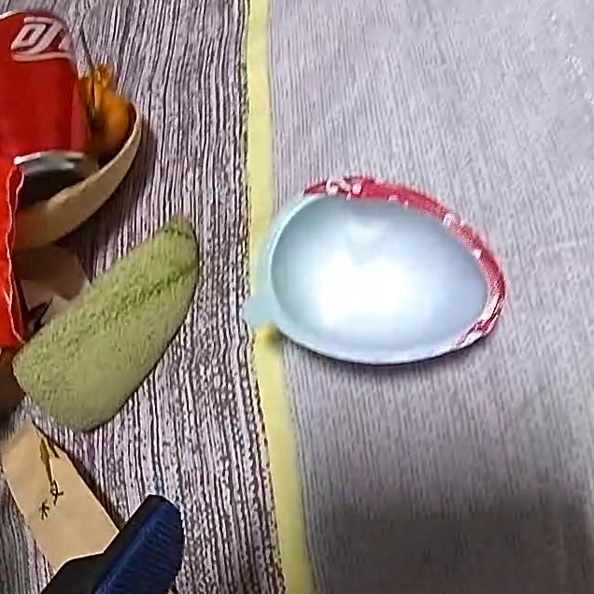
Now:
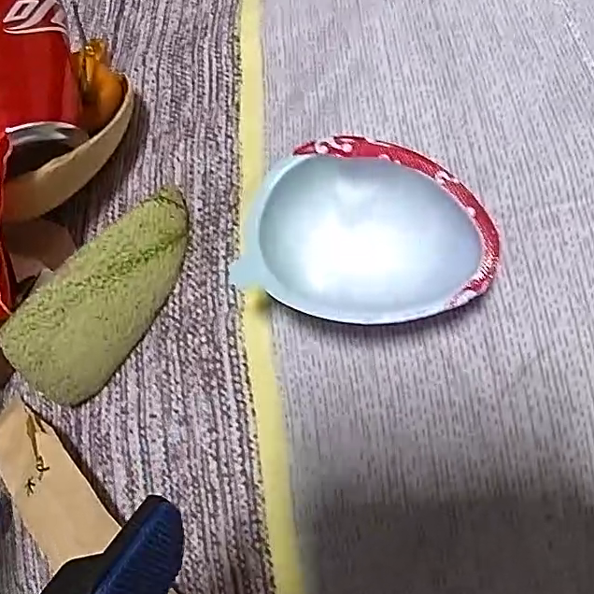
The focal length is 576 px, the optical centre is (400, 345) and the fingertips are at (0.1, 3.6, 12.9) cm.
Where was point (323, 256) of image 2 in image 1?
[333, 294]
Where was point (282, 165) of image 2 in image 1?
[293, 205]
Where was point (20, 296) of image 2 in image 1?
[32, 324]
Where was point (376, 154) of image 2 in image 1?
[385, 196]
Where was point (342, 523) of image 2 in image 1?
[351, 546]
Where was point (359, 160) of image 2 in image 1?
[368, 201]
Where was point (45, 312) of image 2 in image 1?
[59, 343]
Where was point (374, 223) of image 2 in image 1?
[383, 261]
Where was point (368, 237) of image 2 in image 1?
[377, 275]
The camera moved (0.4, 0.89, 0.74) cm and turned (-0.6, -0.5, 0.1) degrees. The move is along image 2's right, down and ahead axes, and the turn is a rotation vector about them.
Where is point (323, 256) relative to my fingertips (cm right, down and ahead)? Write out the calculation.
In image 1: (333, 294)
Lens distortion: small
Corrected for the turn = (333, 294) rotated by (0.6, 0.5, -0.1) degrees = (338, 288)
Parallax in y = 288 - 256 = 32 px
Pixels from centre = 288 - 345 = -57 px
Depth = (focal length * move down - pixels from centre * move ahead) / parallax = (576 * 0.89 - (-57) * 0.74) / 32 = (512.64 - (-42.18)) / 32 = 554.82 / 32 = 17.3 cm
Right of the camera = (x - centre x) * depth / focal length = (323 - 400) * 17.3 / 576 = -2.3 cm
Down from the camera = (y - centre y) * depth / focal length = (256 - 345) * 17.3 / 576 = -2.7 cm
Offset = (right, down, depth) - fingertips = (-2.3, -2.7, 17.3) - (0.1, 3.6, 12.9) = (-2.4, -6.3, 4.4) cm
Is that point where the fingertips would close? no
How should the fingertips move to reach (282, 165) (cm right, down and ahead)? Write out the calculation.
In image 1: (293, 205)
Lens distortion: too large to triangulate
Estimated depth: about 16.4 cm
Right of the camera: about -3.5 cm
Down from the camera: about -5.4 cm
Offset = (right, down, depth) - fingertips = (-3.5, -5.4, 16.4) - (0.1, 3.6, 12.9) = (-3.6, -9.0, 3.5) cm
Is that point where the fingertips would close? no
